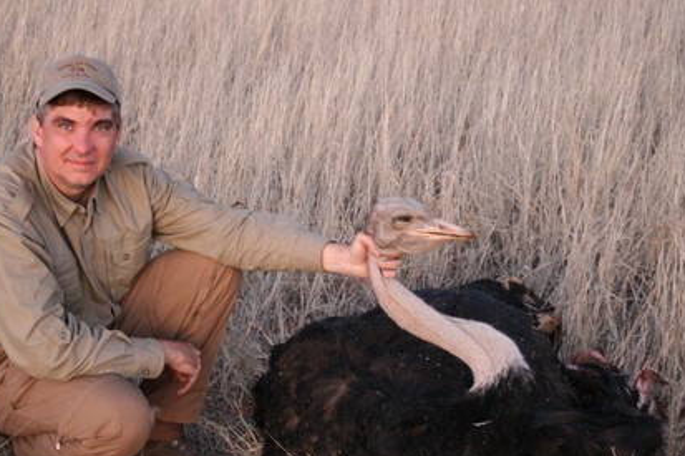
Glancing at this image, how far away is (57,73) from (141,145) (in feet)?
8.92

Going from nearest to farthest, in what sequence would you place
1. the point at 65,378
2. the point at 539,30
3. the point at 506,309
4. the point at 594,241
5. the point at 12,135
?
the point at 65,378, the point at 506,309, the point at 594,241, the point at 12,135, the point at 539,30

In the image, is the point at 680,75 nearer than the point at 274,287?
No

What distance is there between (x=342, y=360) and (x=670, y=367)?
1.64 m

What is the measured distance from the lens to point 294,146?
5983mm

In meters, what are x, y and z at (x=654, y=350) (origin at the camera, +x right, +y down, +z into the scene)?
(1.37, 0.54, 4.69)

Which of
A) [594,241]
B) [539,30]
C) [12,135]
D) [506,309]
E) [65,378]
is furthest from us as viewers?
[539,30]

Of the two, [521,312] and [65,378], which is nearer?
[65,378]

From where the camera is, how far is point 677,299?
4662mm

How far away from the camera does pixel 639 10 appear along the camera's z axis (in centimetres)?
850

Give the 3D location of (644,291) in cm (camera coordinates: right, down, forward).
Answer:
(144, 30, 510)

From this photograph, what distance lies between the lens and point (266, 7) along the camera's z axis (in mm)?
8615

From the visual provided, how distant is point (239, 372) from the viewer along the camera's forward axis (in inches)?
176

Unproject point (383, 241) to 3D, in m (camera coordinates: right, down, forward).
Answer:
(0.13, 0.04, 3.31)

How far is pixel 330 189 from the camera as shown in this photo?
5.57 meters

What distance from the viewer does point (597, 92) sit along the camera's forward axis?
6.60 m

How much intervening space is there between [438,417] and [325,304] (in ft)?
5.75

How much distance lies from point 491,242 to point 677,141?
4.13 ft

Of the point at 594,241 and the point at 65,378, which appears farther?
the point at 594,241

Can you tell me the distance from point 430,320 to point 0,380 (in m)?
1.45

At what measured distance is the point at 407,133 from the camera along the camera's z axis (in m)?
6.22

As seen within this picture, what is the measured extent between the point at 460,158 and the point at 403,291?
2.73m

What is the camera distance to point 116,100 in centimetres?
356
